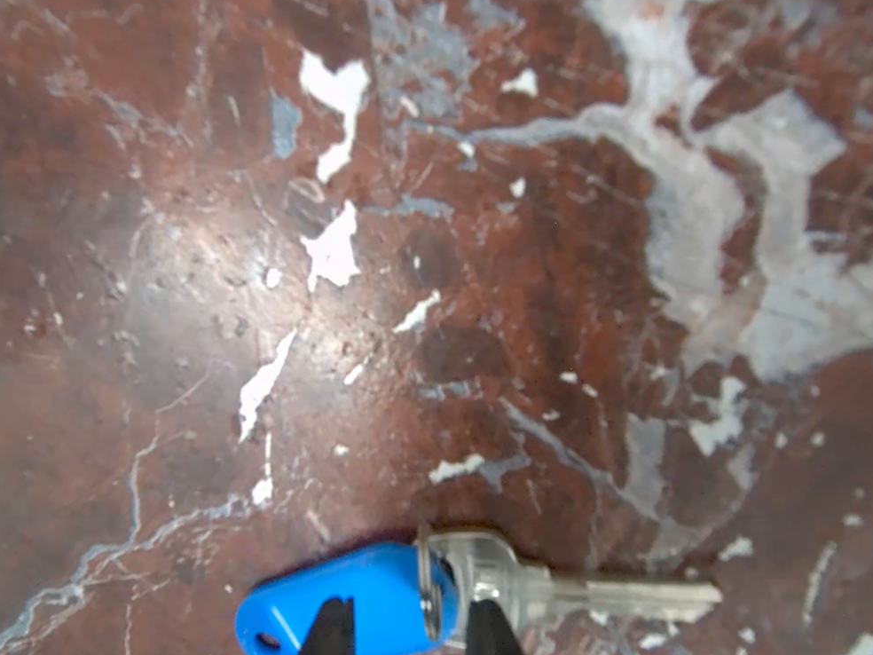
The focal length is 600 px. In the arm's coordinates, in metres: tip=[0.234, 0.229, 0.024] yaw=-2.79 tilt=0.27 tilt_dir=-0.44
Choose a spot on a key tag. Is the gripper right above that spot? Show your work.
Key tag: pixel (391, 577)
Going straight down, the gripper lands at: (423, 562)
Offset right in the image ~ -0.006 m
Offset up in the image ~ -0.003 m
Image right, in the arm's axes = (cos(yaw), sin(yaw)) = (cos(-2.79), sin(-2.79)) = (-0.939, -0.344)
Image up, in the arm's axes = (-sin(yaw), cos(yaw)) = (0.344, -0.939)
Move = offset right * image right + offset up * image up = -0.006 * (-0.939, -0.344) + (-0.003) * (0.344, -0.939) = (0.005, 0.005) m
Goal = tip + move = (0.234, 0.229) + (0.005, 0.005) = (0.239, 0.234) m
Length of the move = sqrt(0.005**2 + 0.005**2) = 0.007 m
Lined up (within 0.02 m)? 0.007 < 0.02, so yes
